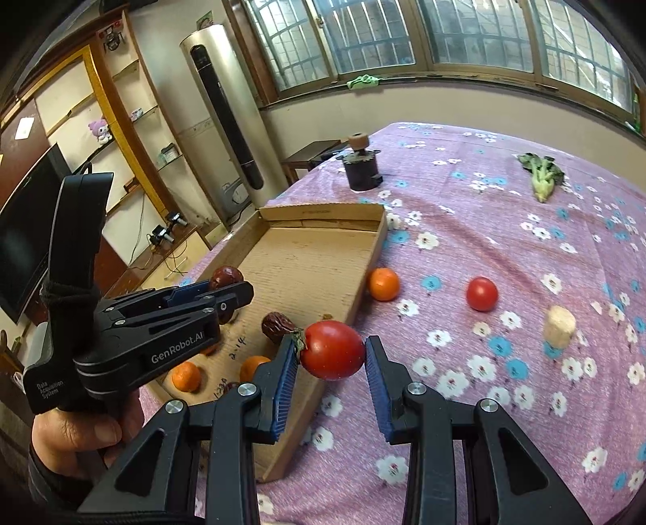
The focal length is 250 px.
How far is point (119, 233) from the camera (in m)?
1.429
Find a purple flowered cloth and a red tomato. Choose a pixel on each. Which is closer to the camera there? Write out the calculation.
Purple flowered cloth: pixel (465, 215), depth ≈ 28.5 cm
Red tomato: pixel (333, 354), depth ≈ 10.9 cm
Depths: 10.9 < 28.5
Closer to the camera: red tomato
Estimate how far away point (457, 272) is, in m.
0.237
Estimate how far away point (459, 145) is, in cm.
44.4
